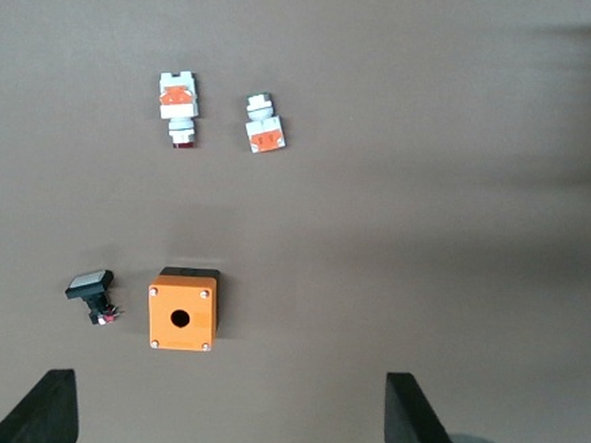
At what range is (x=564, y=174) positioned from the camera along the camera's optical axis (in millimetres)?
609

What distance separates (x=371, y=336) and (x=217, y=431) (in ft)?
0.791

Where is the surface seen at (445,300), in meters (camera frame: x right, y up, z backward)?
(0.180, -0.095, -0.647)

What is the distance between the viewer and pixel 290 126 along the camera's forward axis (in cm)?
59.6

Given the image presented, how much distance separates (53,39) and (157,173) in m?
0.191

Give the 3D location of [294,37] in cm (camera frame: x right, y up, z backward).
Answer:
(-0.2, 20.4, -57.2)

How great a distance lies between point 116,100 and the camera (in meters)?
0.589

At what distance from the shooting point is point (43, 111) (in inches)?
23.29

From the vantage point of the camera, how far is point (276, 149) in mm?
602

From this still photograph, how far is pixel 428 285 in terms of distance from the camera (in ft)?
2.106

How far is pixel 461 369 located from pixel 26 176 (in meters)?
0.585

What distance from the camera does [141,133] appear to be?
59.8cm

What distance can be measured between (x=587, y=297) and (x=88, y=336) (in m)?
0.616

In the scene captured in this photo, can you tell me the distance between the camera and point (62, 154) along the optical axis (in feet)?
1.983

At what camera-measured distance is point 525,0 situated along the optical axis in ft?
1.849

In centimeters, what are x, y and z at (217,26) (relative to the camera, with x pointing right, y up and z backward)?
(-8.7, 21.7, -56.9)

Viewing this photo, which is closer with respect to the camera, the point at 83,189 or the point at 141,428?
the point at 83,189

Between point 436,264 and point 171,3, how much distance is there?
16.83 inches

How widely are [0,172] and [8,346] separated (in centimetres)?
23.1

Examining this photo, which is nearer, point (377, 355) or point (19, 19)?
point (19, 19)
